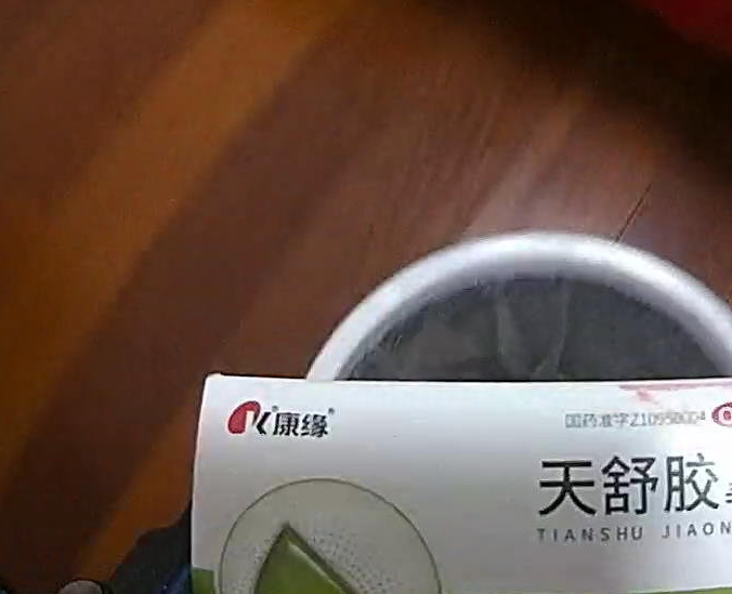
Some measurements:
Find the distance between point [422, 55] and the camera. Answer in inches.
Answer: 25.3 in.
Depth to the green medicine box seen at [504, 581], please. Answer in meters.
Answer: 0.079 m.
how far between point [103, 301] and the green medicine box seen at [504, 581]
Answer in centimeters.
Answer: 61.5 cm.
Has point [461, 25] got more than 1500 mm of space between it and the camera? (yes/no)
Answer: No.
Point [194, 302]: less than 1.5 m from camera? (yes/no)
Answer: Yes.
